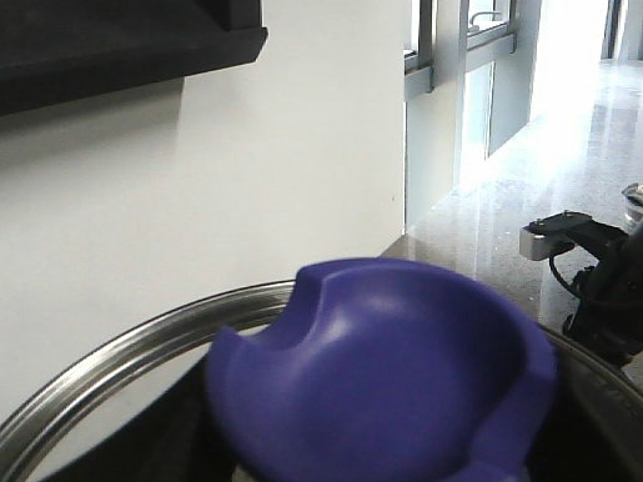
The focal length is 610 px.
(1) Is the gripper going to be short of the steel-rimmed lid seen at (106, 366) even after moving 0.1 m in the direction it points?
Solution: nope
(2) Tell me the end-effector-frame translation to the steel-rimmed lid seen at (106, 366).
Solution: Shift 0.076 m left, 0.025 m down and 0.047 m forward.
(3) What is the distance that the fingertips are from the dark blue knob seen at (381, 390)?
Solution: approx 0.012 m
